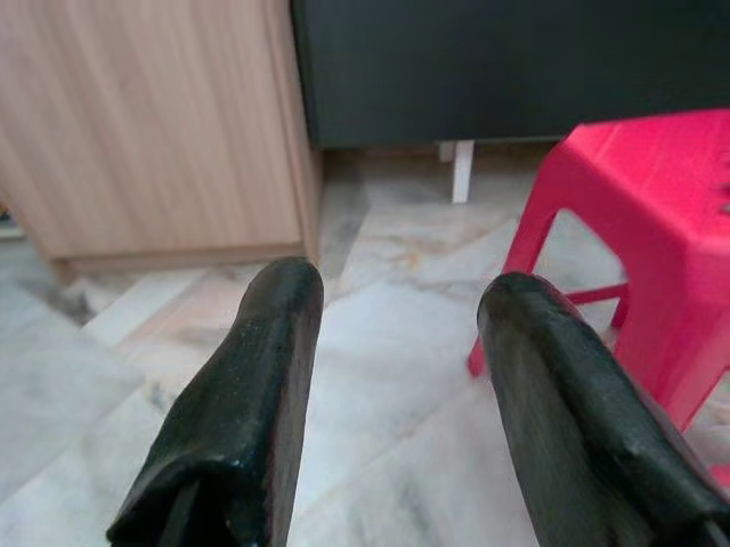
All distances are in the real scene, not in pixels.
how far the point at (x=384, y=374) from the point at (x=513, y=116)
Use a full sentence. From the point at (x=384, y=374) to the point at (x=513, y=116) it is 603 mm.
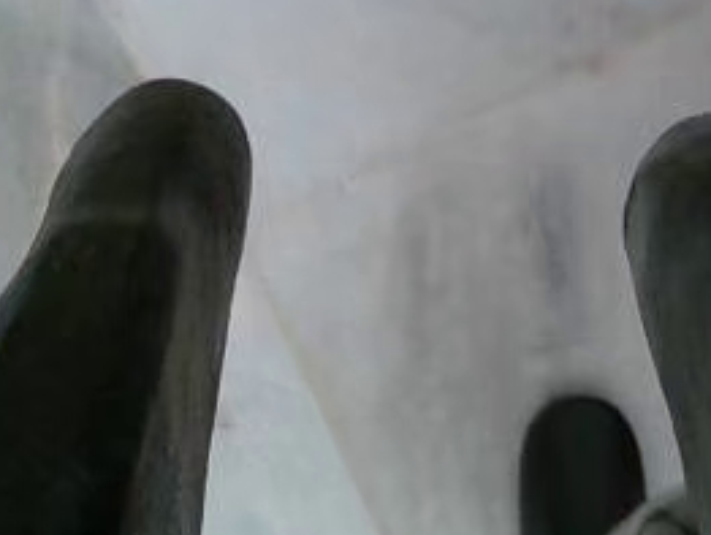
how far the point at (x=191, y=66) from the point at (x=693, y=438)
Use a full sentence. From the point at (x=191, y=66) to the point at (x=693, y=438) it is 620 mm.
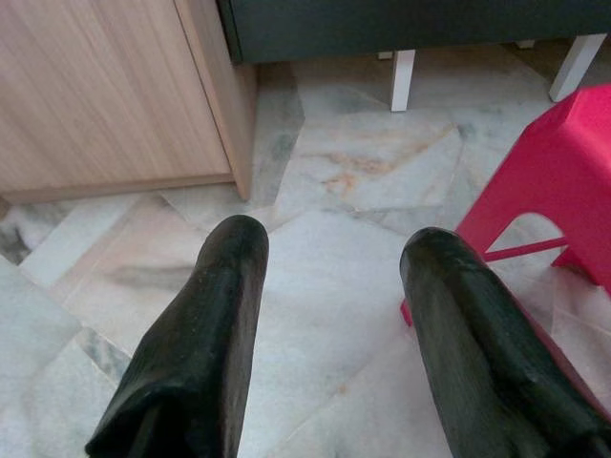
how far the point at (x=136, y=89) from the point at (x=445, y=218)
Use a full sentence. From the point at (x=136, y=89) to the point at (x=445, y=218) it is 606 mm.
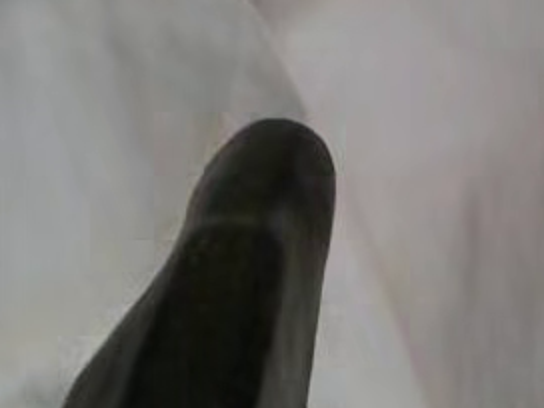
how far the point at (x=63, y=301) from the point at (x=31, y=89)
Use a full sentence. From the point at (x=63, y=301) to the point at (x=31, y=89) it is 217 mm.
